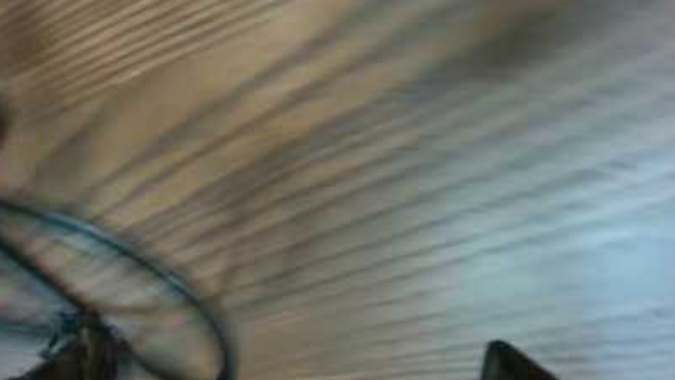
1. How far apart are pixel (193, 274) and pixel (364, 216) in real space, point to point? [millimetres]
70 millimetres.
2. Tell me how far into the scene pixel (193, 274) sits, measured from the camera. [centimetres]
19.7 centimetres.
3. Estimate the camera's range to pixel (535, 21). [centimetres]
13.1 centimetres.
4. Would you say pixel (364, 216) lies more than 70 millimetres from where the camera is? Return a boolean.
True
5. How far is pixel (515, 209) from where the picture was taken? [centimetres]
15.5 centimetres.
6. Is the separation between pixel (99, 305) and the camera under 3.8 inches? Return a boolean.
False
